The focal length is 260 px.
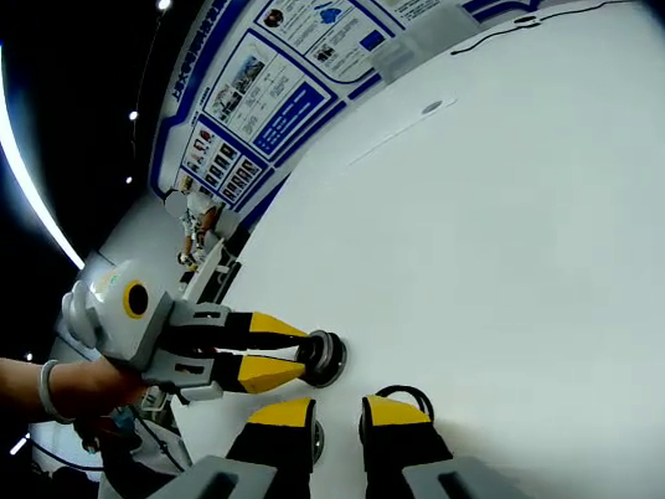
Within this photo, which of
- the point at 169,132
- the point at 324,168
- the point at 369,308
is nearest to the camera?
the point at 369,308

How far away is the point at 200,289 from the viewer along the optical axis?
192.3cm

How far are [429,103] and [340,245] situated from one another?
31.8 cm

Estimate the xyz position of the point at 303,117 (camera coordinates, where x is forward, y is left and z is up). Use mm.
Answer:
(2299, 283, 1278)

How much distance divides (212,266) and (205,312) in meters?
2.058

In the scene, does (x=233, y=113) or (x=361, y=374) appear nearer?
(x=361, y=374)

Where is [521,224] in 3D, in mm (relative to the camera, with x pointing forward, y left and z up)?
(133, -118, 19)

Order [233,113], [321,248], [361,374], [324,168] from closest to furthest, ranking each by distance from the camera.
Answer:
[361,374], [321,248], [324,168], [233,113]

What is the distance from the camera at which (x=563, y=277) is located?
3.68 inches

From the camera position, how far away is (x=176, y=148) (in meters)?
2.996

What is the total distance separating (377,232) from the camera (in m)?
0.259

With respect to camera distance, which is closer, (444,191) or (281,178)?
(444,191)

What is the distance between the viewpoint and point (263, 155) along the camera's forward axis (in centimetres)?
280.2

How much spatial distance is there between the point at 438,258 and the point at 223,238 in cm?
230.9

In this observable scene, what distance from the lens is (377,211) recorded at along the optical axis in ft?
0.940

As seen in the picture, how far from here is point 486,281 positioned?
132 millimetres

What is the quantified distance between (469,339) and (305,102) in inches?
98.41

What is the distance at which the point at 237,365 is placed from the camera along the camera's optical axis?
0.531 ft

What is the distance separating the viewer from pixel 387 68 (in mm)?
825

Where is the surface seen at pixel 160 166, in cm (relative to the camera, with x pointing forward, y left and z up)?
(339.0, 271.4, 137.6)

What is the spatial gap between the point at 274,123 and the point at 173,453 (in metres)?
2.703

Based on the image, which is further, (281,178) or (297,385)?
(281,178)

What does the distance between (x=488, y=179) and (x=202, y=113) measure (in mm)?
3181
